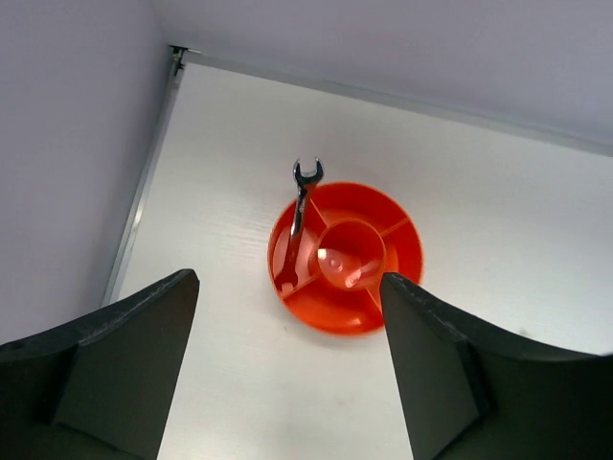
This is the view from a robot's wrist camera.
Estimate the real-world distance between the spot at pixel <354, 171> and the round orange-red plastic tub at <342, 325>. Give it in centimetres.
19.3 cm
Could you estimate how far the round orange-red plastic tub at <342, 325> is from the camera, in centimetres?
The round orange-red plastic tub at <342, 325> sits about 39.4 cm away.
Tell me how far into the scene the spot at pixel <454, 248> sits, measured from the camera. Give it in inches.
Approximately 18.1 in.
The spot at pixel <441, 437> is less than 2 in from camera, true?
no
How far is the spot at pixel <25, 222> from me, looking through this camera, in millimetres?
Depth: 314 mm.
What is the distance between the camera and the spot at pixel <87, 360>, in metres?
Roughly 0.076 m.
